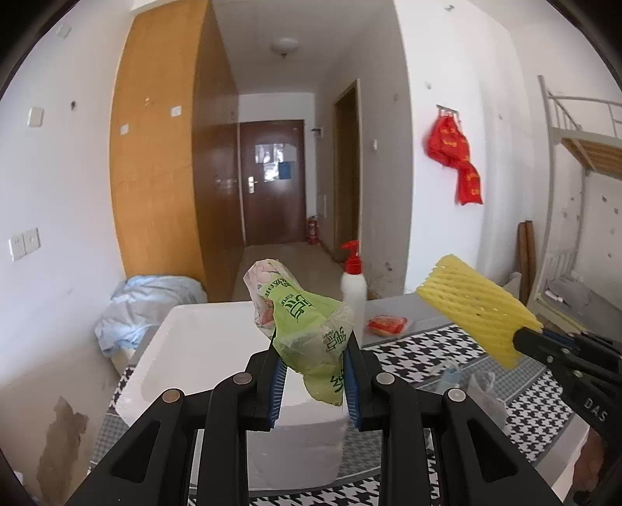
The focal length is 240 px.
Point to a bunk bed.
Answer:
(575, 164)

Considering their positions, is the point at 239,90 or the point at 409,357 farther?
the point at 239,90

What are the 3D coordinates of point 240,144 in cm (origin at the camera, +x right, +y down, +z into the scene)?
(-112.1, -195.3, 320.3)

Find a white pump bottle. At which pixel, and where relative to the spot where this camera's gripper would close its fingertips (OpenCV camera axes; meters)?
[353,287], offset (0.065, -0.008, 0.248)

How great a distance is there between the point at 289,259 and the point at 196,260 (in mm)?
1900

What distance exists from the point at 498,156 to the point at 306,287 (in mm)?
2154

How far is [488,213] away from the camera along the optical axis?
1.458 metres

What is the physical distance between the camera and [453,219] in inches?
55.47

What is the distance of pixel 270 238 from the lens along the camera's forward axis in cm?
383.4

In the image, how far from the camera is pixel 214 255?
1.622 metres

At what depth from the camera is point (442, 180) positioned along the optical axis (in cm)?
129.5

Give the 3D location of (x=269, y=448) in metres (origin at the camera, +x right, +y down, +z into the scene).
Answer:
(-0.031, 0.127, 0.135)

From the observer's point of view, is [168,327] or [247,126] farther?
[247,126]

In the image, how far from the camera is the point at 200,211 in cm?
130.7

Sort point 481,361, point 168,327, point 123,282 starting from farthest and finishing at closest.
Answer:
1. point 123,282
2. point 481,361
3. point 168,327

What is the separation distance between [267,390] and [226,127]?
9.010ft

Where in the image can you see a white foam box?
(202, 342)

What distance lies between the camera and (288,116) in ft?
10.460

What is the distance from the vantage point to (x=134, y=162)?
0.991 metres

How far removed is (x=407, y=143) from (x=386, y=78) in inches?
23.39

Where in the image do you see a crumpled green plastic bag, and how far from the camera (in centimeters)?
(306,330), 9.4 centimeters
